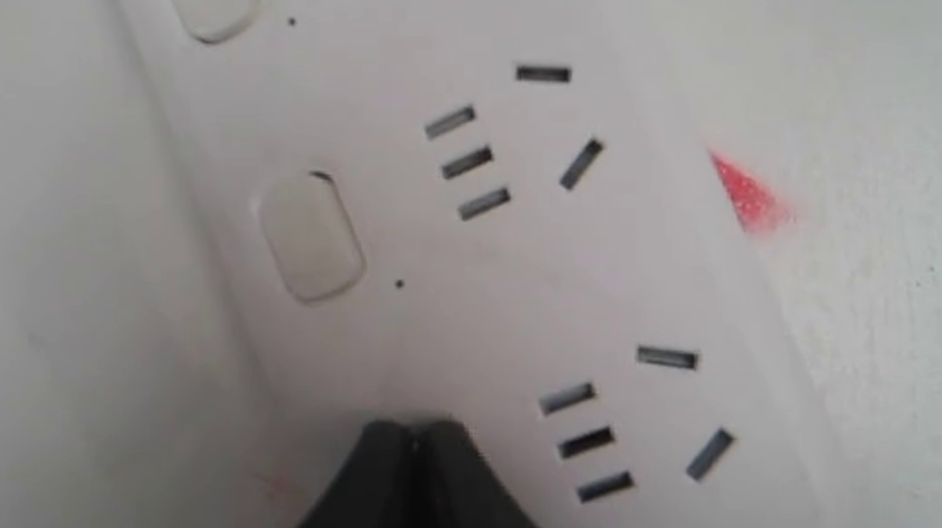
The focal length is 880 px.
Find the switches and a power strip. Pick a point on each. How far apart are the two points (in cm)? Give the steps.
Switches: pixel (311, 236), depth ≈ 13.7 cm
Power strip: pixel (550, 270), depth ≈ 13.0 cm
Gap in the image plane ≈ 3.6 cm
Depth gap = 13.7 − 13.0 = 0.7 cm
Distance = √(gap in the image plane² + depth gap²) = √(3.6² + 0.7²) = 3.7 cm
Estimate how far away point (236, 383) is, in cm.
14.9
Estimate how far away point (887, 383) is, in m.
0.130
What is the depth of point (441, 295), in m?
0.132
